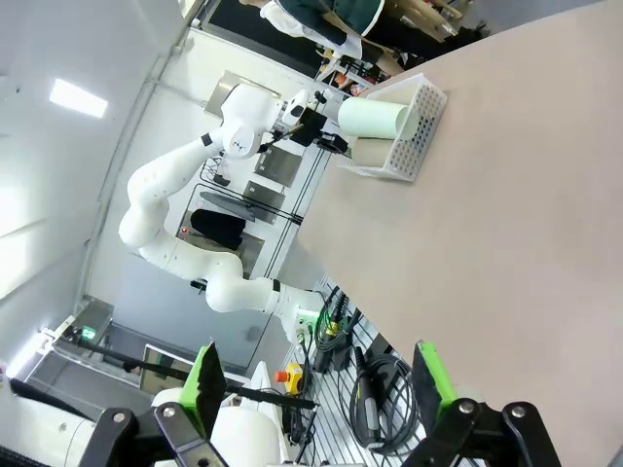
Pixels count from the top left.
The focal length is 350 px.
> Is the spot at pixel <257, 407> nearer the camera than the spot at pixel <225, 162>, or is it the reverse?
The spot at pixel <257, 407>
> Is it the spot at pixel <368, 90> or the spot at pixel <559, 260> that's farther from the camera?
The spot at pixel <368, 90>
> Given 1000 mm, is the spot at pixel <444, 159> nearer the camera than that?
Yep
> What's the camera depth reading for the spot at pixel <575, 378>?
242 mm
